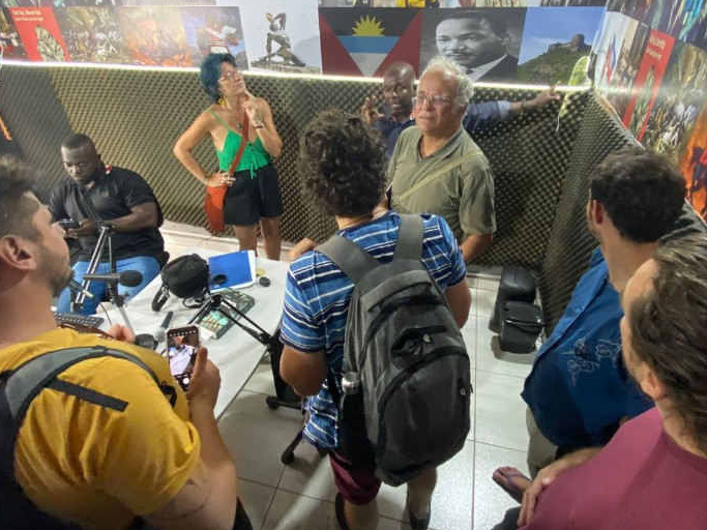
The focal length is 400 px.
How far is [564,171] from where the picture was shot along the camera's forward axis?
298 centimetres

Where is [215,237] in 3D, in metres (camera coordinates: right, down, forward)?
(-1.50, -0.34, 4.46)

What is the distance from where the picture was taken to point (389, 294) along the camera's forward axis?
116 centimetres

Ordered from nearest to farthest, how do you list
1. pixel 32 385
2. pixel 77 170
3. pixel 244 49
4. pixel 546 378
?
pixel 32 385, pixel 546 378, pixel 77 170, pixel 244 49

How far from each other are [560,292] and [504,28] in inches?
74.6

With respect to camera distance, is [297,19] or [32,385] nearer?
[32,385]

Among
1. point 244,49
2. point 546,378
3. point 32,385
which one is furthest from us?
point 244,49

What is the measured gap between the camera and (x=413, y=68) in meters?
2.87

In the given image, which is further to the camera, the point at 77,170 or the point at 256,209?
the point at 256,209

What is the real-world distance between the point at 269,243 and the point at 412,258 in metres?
2.50

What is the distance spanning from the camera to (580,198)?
2524 millimetres

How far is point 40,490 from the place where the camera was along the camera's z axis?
0.88 meters

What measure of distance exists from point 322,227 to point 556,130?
2.20m

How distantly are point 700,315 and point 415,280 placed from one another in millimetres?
666

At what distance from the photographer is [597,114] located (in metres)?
2.44

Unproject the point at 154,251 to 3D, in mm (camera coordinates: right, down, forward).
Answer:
(-1428, -125, 2952)

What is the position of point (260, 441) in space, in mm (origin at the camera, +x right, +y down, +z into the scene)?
(-548, 1027, 2558)

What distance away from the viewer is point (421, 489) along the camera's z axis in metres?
1.99

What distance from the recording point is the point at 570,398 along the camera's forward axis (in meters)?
1.50

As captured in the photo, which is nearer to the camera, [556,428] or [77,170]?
[556,428]

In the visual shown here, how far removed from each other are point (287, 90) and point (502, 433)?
2.96 meters

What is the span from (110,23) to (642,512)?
4.48 metres

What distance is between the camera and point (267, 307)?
216cm
